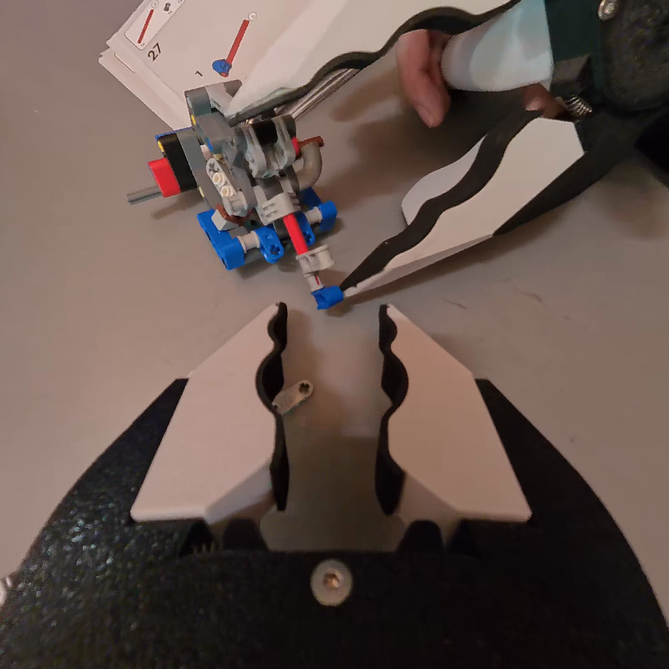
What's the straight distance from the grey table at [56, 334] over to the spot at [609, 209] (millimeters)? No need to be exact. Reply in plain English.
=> Close to 290mm.
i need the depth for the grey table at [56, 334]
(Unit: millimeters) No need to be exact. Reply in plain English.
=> Roughly 157mm from the viewpoint.
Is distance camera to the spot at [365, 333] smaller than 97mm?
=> No
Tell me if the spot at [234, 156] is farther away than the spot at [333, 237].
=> No
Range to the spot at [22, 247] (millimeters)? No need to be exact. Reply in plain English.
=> The camera is 167mm from the spot at [22, 247].
